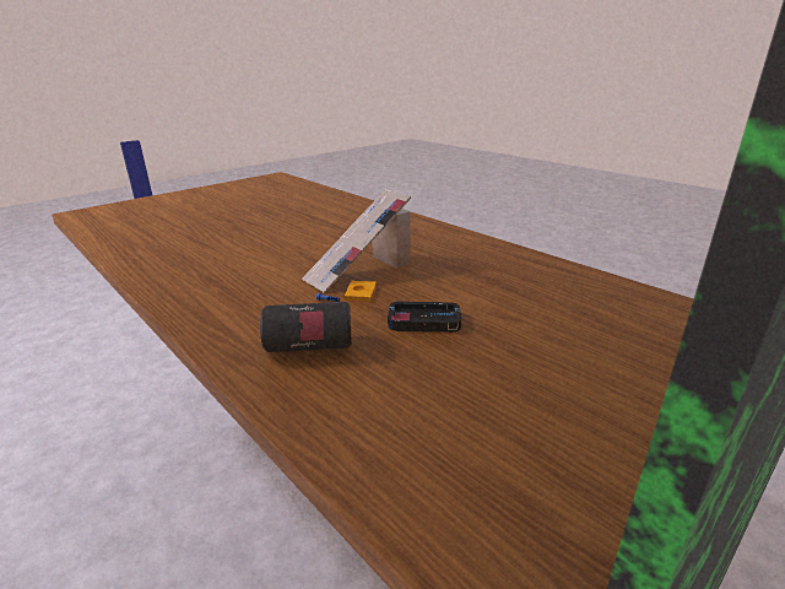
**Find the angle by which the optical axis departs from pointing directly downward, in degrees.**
63 degrees

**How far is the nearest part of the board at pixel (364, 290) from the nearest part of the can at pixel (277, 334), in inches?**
4.1 in

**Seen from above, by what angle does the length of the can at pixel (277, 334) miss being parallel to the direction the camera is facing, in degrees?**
85 degrees

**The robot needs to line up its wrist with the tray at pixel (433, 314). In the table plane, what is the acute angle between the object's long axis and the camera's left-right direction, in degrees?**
4 degrees

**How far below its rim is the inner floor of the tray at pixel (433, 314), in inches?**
0.3 in

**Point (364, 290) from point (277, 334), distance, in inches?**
9.0 in

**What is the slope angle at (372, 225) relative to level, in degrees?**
33 degrees

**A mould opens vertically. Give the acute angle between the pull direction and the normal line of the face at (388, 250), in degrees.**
90 degrees

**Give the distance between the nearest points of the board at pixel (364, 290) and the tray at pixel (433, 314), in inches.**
2.0 in

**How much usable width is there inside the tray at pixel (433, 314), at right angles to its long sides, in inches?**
1.9 in

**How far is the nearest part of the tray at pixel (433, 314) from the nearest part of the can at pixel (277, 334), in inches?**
2.3 in

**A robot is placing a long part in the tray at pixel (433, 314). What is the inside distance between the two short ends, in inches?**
3.7 in

